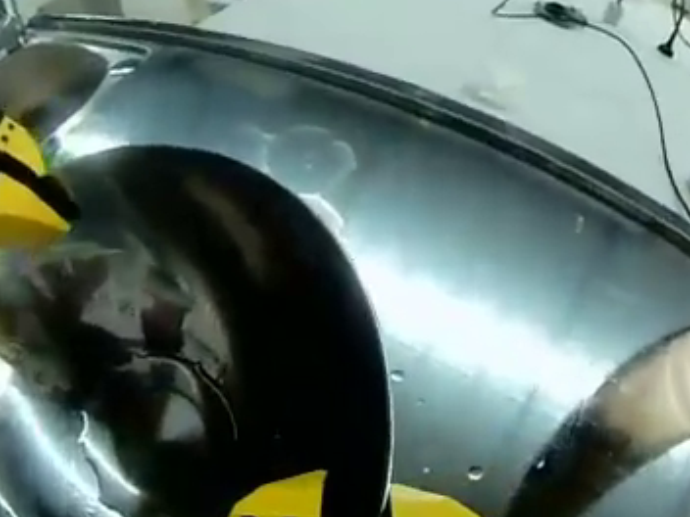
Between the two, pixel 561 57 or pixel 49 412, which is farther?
pixel 561 57

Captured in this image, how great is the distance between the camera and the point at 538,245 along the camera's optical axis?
0.771 ft

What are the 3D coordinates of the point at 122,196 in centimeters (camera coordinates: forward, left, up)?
(14.4, 8.7, 2.5)

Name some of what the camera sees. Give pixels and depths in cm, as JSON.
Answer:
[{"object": "bowl", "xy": [112, 363], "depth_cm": 15.9}, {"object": "white table", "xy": [467, 10], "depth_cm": 53.0}]

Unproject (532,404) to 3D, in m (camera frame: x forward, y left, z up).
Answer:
(0.182, -0.093, -0.072)

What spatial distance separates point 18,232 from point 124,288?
0.054 m

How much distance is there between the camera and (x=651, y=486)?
15.3cm

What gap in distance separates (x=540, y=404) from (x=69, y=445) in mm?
228

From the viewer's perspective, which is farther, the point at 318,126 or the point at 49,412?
the point at 318,126

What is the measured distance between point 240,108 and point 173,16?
6.826 ft

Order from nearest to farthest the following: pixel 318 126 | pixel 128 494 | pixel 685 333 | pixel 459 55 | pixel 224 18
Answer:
pixel 128 494 → pixel 685 333 → pixel 318 126 → pixel 459 55 → pixel 224 18

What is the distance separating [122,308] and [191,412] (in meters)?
0.052

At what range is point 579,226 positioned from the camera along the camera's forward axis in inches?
9.63

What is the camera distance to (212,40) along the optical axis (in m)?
0.359

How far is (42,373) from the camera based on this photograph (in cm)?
14.9

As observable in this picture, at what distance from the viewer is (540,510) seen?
0.153m

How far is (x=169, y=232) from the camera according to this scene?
0.143m

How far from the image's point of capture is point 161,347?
15.9 cm
